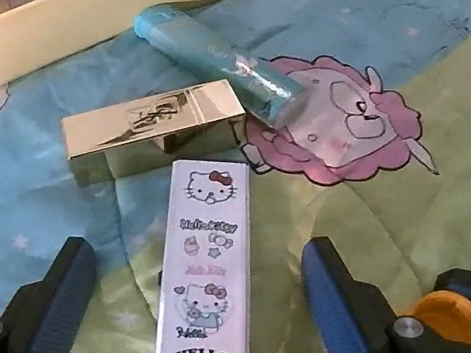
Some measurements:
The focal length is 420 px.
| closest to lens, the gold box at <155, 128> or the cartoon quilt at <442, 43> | gold box |
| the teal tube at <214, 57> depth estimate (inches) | 6.5 |
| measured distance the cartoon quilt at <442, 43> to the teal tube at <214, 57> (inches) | 5.3 |
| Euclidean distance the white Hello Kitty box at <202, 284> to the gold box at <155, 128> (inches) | 2.0 |
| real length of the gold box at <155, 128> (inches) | 2.3 |
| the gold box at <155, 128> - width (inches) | 0.9 |
